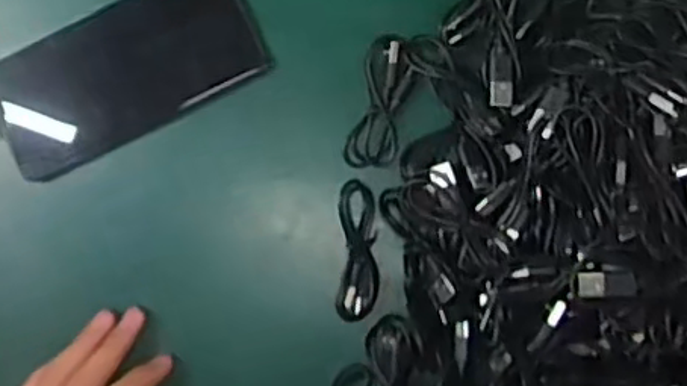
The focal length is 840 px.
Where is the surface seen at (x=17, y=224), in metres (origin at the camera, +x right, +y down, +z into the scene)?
(-0.194, 0.019, 0.492)

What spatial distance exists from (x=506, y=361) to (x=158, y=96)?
0.805 ft

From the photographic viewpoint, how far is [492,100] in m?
0.456

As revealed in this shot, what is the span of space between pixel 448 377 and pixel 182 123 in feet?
0.689

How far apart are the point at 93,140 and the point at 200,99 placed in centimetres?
6.8

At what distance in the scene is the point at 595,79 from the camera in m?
0.445

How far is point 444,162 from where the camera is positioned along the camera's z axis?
0.464 m

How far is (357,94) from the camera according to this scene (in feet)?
1.579

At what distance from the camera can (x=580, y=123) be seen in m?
0.441

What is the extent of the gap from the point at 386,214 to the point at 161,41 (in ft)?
0.539

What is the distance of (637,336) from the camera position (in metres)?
0.421

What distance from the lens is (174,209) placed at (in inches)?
19.56

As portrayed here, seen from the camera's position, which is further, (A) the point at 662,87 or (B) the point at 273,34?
(B) the point at 273,34

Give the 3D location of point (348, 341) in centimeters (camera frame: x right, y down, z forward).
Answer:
(0.3, 8.5, 48.8)

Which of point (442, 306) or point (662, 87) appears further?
point (442, 306)

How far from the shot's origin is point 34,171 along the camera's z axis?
488mm

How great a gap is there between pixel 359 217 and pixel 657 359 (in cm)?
17.1

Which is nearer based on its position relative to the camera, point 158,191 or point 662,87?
point 662,87

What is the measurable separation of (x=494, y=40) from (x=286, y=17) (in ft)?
0.395

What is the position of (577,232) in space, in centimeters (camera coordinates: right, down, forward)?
(11.9, 2.0, 43.7)

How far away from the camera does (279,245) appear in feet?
1.623
